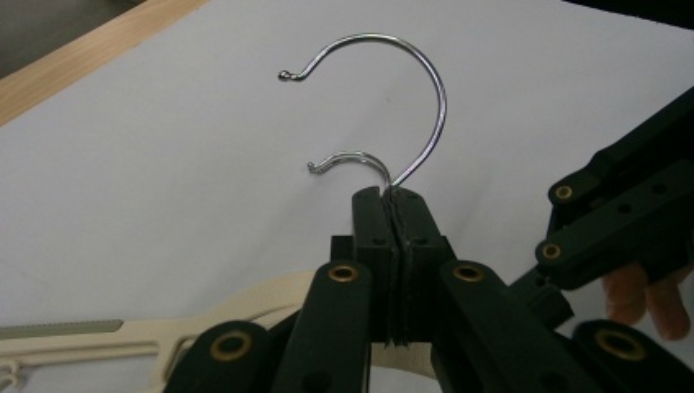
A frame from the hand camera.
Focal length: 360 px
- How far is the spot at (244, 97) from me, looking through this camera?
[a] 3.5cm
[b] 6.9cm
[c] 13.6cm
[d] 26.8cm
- d
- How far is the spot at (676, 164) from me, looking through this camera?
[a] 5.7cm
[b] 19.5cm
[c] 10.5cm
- c
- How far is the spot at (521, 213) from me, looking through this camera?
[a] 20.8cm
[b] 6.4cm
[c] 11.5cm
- a
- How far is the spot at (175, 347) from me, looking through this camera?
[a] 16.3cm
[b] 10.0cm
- a
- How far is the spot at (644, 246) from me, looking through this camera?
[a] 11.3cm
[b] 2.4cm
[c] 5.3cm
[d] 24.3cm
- a
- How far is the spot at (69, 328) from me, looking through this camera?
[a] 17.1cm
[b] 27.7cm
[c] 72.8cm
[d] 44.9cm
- a
